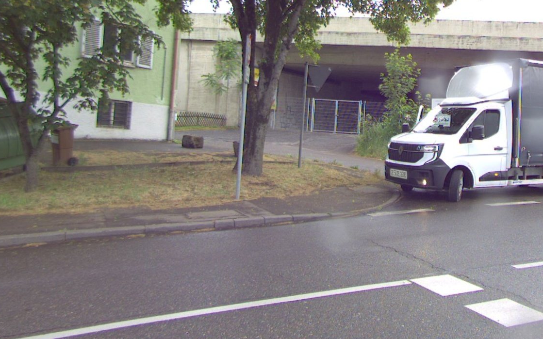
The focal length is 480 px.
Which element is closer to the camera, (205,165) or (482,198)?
(482,198)

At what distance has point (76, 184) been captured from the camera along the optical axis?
10003 mm

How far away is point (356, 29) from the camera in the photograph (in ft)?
97.1

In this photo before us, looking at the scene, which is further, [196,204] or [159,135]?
[159,135]

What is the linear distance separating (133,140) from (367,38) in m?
17.9

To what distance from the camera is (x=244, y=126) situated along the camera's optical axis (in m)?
11.6

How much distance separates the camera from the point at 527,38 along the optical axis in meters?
26.6

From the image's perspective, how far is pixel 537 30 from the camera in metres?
26.3

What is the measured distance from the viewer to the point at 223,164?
39.6 feet

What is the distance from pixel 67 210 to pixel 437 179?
7001 millimetres

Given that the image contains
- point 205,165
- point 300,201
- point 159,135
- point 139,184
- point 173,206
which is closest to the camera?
point 173,206

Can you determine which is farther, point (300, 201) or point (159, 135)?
point (159, 135)

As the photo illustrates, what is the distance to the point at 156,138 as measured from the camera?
18490 mm

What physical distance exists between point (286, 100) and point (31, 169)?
2845 cm

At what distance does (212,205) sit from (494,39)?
2481 centimetres

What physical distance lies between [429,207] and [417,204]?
0.25 m

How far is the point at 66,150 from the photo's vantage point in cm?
1179

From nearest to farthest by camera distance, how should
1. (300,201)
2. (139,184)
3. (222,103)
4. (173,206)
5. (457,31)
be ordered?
1. (173,206)
2. (300,201)
3. (139,184)
4. (457,31)
5. (222,103)

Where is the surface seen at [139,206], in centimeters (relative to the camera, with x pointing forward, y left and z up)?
(871, 221, -59)

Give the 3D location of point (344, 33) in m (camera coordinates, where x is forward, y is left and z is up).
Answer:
(29.84, -4.68, 8.35)

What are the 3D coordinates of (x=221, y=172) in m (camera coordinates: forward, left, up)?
(11.24, 1.10, -0.06)

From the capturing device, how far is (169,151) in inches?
565

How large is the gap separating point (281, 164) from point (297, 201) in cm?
341
